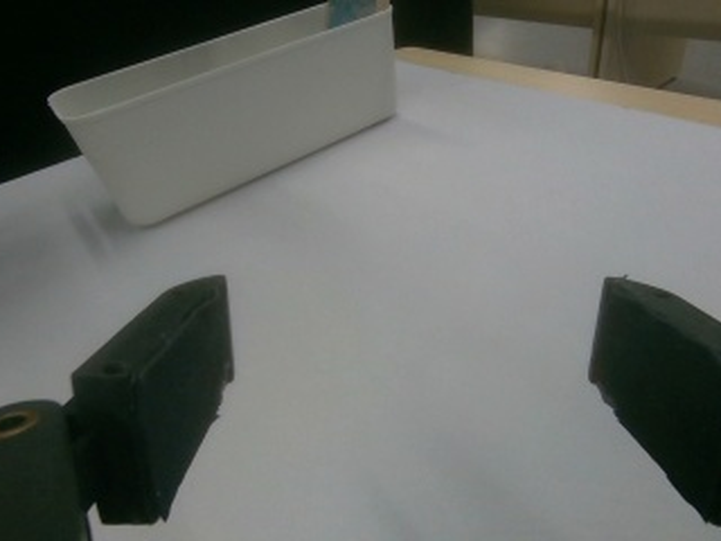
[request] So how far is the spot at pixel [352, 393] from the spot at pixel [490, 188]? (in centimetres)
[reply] Looks like 18.9 centimetres.
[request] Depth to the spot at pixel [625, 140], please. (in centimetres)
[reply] It's 36.4 centimetres away.
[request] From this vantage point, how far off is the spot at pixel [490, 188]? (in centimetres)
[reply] About 34.6 centimetres.
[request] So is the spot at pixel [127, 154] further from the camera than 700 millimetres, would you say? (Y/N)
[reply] N
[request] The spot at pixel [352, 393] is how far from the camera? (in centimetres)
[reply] Approximately 23.1 centimetres.
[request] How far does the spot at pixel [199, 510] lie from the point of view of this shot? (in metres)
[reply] Somewhere near 0.200 metres.
